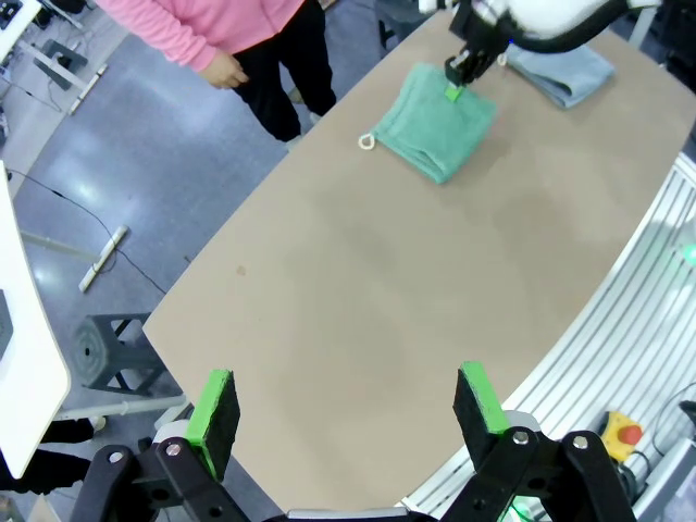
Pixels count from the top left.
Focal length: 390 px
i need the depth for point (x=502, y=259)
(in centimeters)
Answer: 61.3
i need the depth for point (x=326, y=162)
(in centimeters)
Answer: 73.2
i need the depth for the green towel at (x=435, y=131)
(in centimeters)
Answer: 65.0
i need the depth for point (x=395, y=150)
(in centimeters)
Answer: 69.0
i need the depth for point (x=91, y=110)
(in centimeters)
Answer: 239.9
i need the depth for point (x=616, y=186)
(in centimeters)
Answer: 57.9
